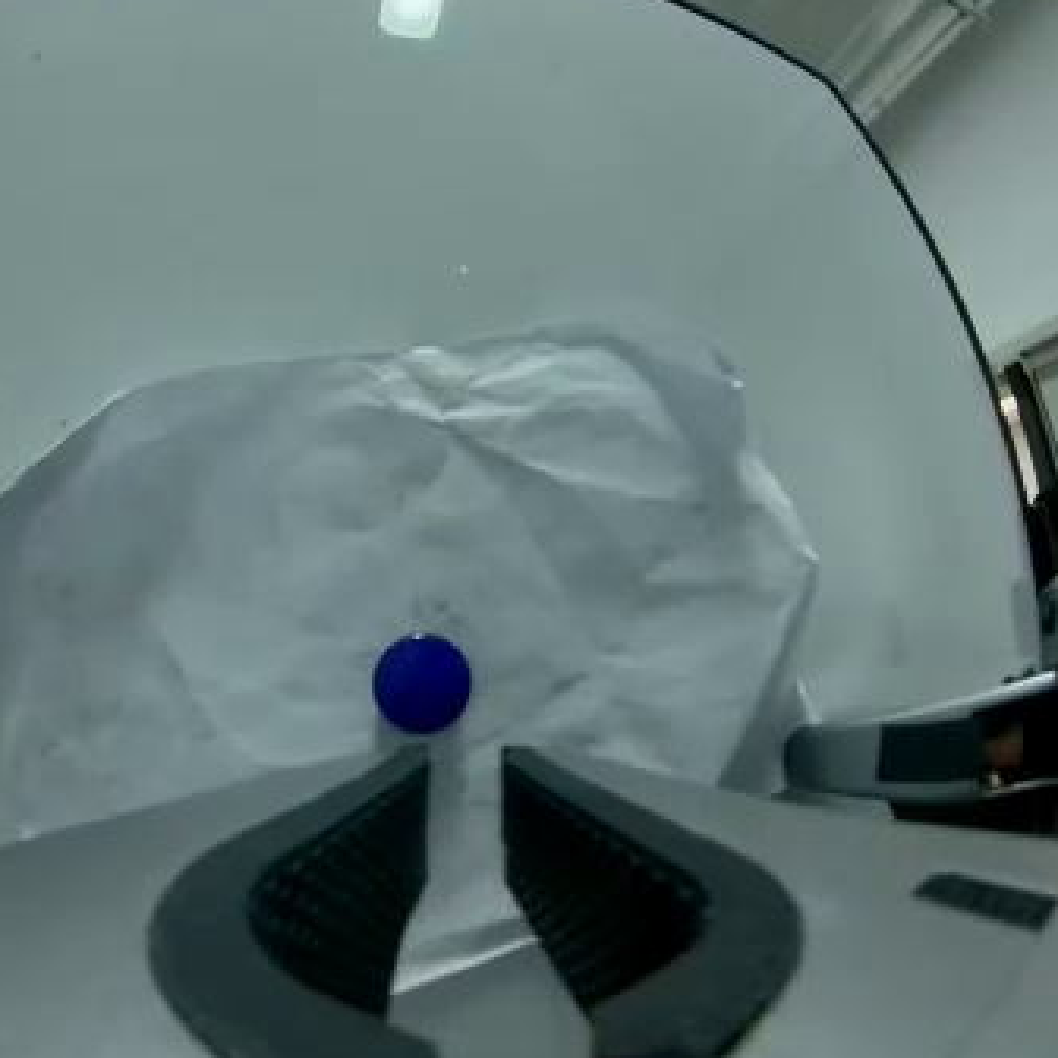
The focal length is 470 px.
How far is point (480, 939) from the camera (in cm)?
12.6
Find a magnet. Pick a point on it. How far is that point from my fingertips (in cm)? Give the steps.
Where the fingertips would meet: pixel (504, 735), depth ~ 11.0 cm
Magnet: pixel (426, 688), depth ~ 13.4 cm
Ahead = object depth - fingertip depth = 13.4 - 11.0 = 2.4 cm
Right of the fingertips ~ -2.1 cm
Down from the fingertips ~ -0.3 cm
Total distance = sqrt(ahead**2 + right**2 + down**2) = sqrt(2.4**2 + (-2.1)**2 + (-0.3)**2) = 3.2 cm
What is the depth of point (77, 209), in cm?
14.7
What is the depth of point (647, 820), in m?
0.072
